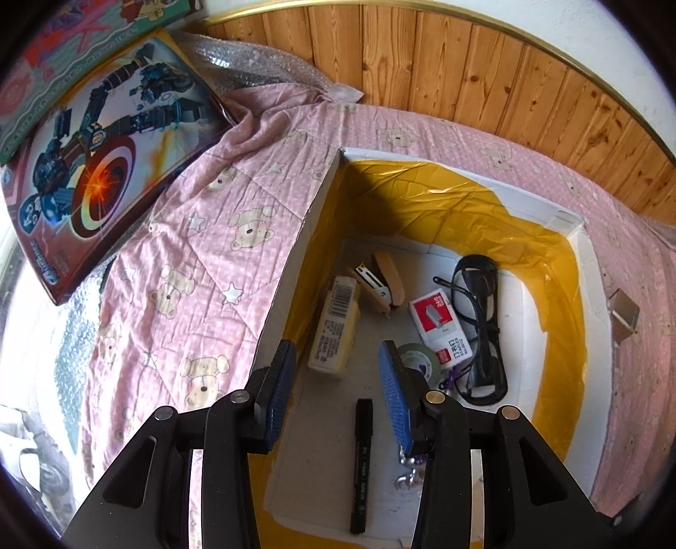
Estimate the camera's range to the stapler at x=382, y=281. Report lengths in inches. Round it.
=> 9 inches
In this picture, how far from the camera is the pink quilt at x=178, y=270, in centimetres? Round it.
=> 27 centimetres
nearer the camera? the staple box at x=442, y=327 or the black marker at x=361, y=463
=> The black marker
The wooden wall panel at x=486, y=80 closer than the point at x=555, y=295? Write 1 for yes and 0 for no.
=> 0
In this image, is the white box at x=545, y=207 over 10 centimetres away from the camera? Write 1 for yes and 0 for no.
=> 1
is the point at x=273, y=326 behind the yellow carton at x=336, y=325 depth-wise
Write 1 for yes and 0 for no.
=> 0
